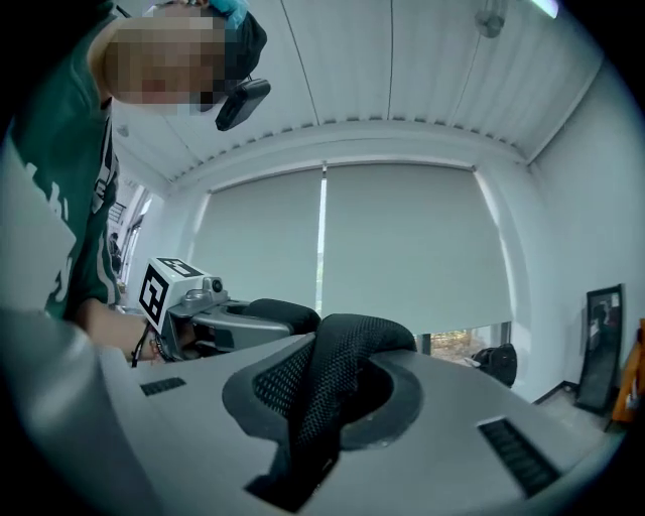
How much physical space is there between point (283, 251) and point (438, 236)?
5.121 feet

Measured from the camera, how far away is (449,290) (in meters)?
1.13

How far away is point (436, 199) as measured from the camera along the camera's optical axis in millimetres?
1386

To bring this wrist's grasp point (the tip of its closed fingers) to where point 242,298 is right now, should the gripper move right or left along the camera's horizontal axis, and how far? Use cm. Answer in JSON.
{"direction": "left", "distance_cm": 86.8}

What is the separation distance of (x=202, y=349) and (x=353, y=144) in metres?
2.07

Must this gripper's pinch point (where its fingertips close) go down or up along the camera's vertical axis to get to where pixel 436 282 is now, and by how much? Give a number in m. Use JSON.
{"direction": "down", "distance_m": 0.169}

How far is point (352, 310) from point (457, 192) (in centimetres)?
177.6

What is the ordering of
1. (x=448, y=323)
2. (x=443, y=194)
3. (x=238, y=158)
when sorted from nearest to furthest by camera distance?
(x=448, y=323)
(x=443, y=194)
(x=238, y=158)

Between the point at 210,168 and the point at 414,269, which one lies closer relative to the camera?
the point at 414,269

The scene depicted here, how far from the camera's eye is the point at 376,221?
56.57 inches

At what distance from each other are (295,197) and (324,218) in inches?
18.49

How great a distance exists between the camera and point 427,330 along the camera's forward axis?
1082 mm

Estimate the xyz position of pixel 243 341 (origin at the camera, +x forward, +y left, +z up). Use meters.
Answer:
(0.139, 0.087, -0.089)

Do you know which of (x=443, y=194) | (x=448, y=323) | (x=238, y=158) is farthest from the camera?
(x=238, y=158)

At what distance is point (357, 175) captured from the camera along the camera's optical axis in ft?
5.35

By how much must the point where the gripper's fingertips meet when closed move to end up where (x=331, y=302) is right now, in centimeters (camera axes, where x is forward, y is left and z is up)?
(119.5, -5.6, -34.1)

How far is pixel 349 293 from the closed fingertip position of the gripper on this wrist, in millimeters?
1237

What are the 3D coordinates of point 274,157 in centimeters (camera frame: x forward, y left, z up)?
(172.6, 66.2, 130.8)

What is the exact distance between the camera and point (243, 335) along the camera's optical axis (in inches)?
5.47

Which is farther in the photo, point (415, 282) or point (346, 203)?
point (346, 203)

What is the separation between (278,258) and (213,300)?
137.6 cm

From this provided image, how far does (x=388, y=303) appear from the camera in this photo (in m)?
1.21

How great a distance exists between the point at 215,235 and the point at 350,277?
183.9 cm

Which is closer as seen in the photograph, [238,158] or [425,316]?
[425,316]

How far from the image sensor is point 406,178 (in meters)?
1.51

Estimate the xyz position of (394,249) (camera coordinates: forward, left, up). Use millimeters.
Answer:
(1330, -635, 78)

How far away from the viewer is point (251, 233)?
1.67 meters
